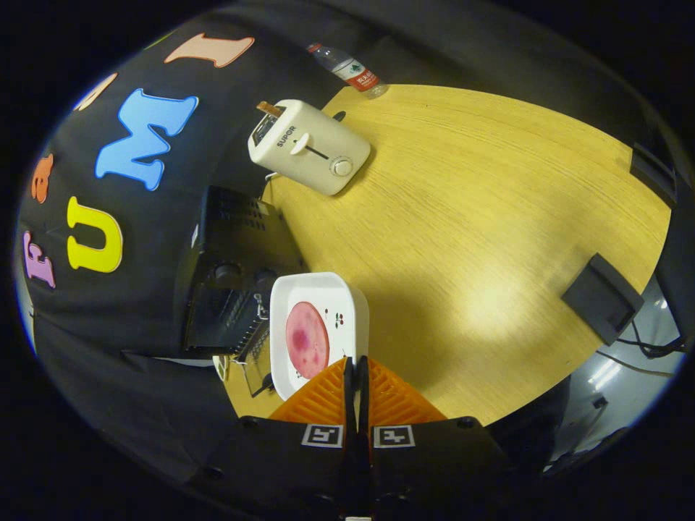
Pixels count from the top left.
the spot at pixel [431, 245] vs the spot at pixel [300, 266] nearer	the spot at pixel [431, 245]
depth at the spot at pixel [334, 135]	29.6 centimeters
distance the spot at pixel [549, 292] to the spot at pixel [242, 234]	41.6 centimeters
